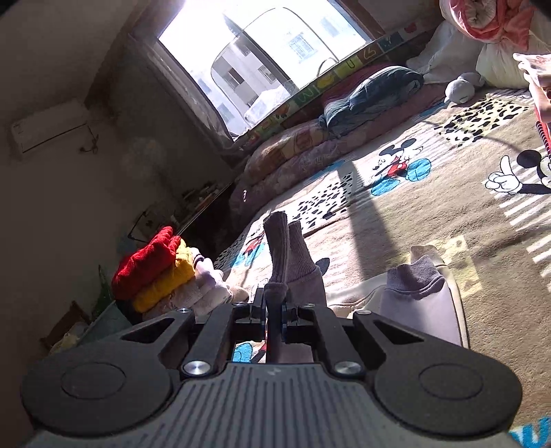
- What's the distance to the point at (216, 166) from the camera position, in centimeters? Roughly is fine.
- Around 198 cm.
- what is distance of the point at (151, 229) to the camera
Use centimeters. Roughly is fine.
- Somewhere near 190 cm.
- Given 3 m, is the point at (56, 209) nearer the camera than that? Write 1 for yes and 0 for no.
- 1
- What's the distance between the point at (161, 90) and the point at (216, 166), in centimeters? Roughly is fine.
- About 81 cm, straight-line.
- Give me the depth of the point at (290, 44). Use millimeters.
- Approximately 1398 mm.
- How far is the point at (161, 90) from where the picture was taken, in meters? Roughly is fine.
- The point at (161, 90) sits about 1.71 m away.
